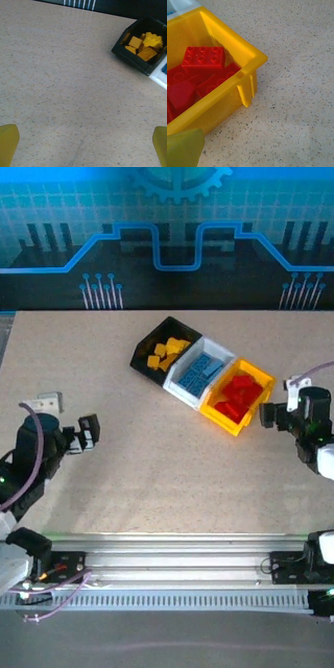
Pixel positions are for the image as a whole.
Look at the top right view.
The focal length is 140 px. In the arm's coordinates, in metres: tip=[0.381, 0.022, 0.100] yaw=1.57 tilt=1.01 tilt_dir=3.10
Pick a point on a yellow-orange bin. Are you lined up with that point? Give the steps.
Yellow-orange bin: pixel (226, 101)
Spot straight below the gripper: (266, 150)
Gap right in the image ≈ -0.044 m
Gap up in the image ≈ 0.042 m
Image right, in the arm's axes = (cos(yaw), sin(yaw)) = (cos(1.57), sin(1.57)) = (0.001, 1.000)
Image up, in the arm's axes = (-sin(yaw), cos(yaw)) = (-1.000, 0.001)
Move = gap right · image right + gap up · image up = -0.044 · (0.001, 1.000) + 0.042 · (-1.000, 0.001) = (-0.042, -0.044) m
Target = tip + move = (0.381, 0.022) + (-0.042, -0.044) = (0.339, -0.022) m
Distance to move = √((-0.042)² + (-0.044)²) = 0.061 m
Lined up (within 0.02 m)? 0.061 ≥ 0.02, so no
